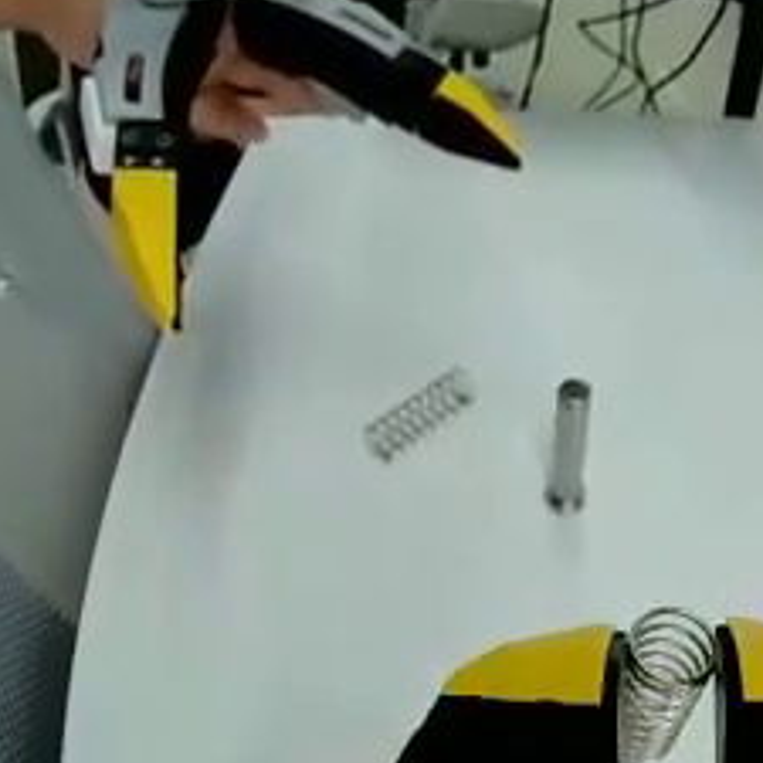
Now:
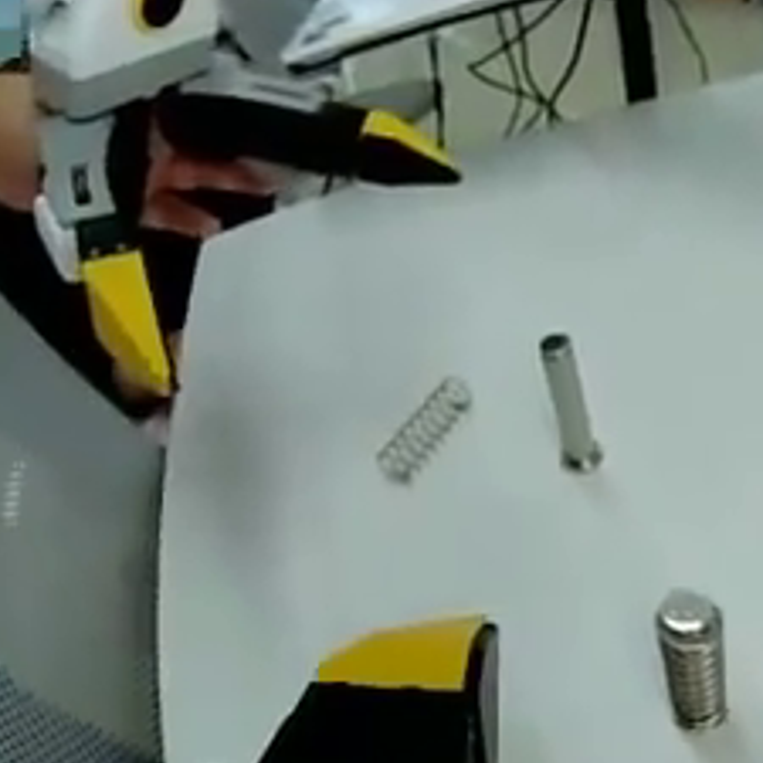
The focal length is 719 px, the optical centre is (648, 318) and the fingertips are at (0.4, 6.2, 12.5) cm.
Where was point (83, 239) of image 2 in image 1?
[121, 141]
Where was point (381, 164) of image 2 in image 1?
[447, 130]
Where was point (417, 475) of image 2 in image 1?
[399, 457]
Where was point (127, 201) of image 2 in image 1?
[176, 105]
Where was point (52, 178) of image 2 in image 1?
[108, 60]
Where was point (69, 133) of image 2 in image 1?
[137, 15]
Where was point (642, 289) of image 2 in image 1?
[678, 319]
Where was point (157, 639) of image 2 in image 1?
[97, 539]
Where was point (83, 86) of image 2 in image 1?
out of view
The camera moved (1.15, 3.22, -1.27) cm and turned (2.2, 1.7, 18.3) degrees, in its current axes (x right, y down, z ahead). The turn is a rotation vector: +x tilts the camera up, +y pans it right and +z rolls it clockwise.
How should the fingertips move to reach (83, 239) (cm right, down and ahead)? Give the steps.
Match in image 1: (121, 141)
Lens distortion: too large to triangulate
Estimated depth ≈ 17.7 cm
Right of the camera ≈ -18.1 cm
Down from the camera ≈ -2.5 cm
From the fingertips = (right, down, depth) − fingertips = (-18.1, -2.5, 17.7) − (0.4, 6.2, 12.5) = (-18.5, -8.7, 5.2) cm
Is that point where the fingertips would close? no
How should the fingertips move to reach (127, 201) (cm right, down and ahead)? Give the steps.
Match in image 1: (176, 105)
Lens distortion: too large to triangulate
Estimated depth ≈ 20.1 cm
Right of the camera ≈ -18.2 cm
Down from the camera ≈ -4.1 cm
From the fingertips = (right, down, depth) − fingertips = (-18.2, -4.1, 20.1) − (0.4, 6.2, 12.5) = (-18.6, -10.3, 7.6) cm
Is that point where the fingertips would close? no
